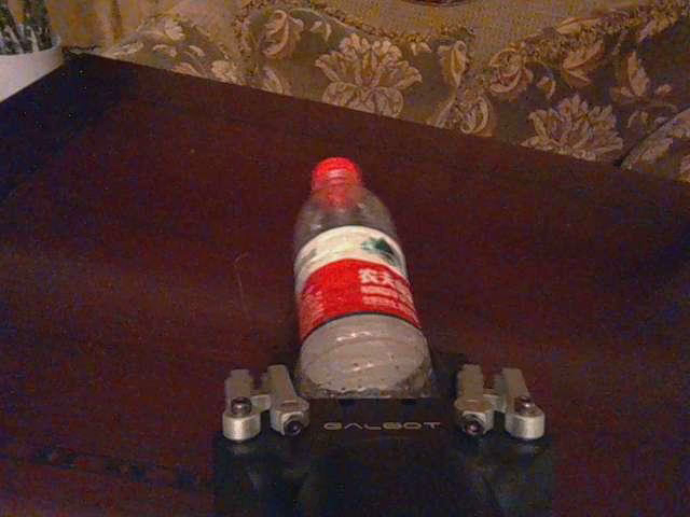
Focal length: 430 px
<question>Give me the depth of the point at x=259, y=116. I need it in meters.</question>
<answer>0.396</answer>
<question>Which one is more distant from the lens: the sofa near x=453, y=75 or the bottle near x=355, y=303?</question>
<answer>sofa</answer>
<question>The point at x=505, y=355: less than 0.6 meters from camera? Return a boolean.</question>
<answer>True</answer>
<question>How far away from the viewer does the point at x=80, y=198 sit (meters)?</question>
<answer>0.282</answer>
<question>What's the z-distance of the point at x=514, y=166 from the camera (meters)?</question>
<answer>0.411</answer>
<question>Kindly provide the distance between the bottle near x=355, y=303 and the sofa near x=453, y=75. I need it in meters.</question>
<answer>1.298</answer>
